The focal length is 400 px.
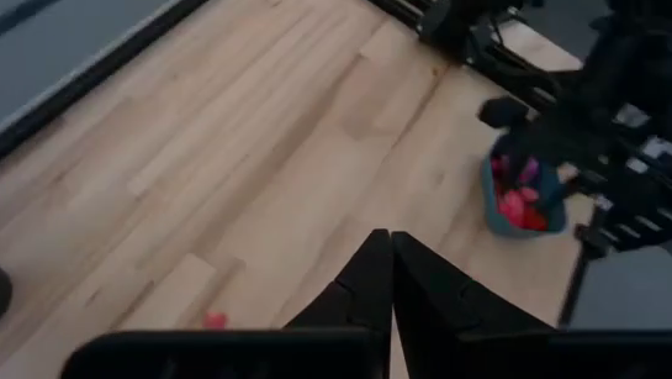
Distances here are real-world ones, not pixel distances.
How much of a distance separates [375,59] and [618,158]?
41.4 cm

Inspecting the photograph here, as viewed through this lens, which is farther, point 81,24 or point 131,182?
point 81,24

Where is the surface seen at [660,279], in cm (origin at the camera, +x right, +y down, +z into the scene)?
(125.7, 34.9, 148.0)

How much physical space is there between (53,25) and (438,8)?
60.43 inches

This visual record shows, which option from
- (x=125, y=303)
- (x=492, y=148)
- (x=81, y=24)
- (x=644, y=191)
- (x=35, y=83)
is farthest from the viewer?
(x=81, y=24)

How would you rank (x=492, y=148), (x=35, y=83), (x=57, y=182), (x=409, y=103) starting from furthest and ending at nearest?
(x=35, y=83), (x=409, y=103), (x=492, y=148), (x=57, y=182)

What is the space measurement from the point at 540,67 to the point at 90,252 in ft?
2.610

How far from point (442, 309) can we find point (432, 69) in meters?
0.688

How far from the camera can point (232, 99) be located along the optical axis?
1.968ft

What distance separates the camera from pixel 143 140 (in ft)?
1.805

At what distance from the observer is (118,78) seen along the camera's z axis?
0.579m

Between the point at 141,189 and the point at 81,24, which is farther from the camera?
the point at 81,24

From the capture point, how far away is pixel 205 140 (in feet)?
1.859

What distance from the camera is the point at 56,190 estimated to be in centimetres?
50.4

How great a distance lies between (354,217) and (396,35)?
0.359 meters

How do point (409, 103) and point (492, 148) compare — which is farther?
point (409, 103)

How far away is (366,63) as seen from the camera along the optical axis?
67.2 centimetres

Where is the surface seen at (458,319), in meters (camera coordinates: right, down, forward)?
(0.019, 0.020, 0.061)

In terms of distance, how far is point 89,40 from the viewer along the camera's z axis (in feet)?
5.032

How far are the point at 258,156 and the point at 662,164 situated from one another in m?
0.703

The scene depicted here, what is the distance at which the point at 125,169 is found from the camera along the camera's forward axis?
1.741ft

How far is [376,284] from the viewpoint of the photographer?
7.3cm

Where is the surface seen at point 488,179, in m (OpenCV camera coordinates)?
(0.234, -0.015, 0.598)
